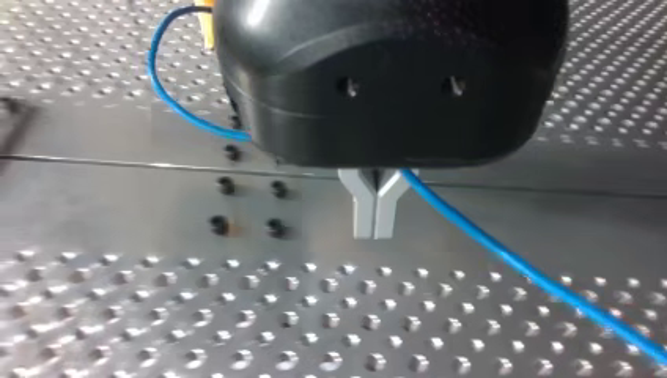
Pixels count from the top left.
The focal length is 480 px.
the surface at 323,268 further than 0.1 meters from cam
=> Yes
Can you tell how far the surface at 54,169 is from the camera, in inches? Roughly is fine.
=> Somewhere near 11 inches.
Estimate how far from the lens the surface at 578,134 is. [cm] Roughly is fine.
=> Around 36 centimeters.
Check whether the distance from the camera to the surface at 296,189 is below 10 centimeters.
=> No
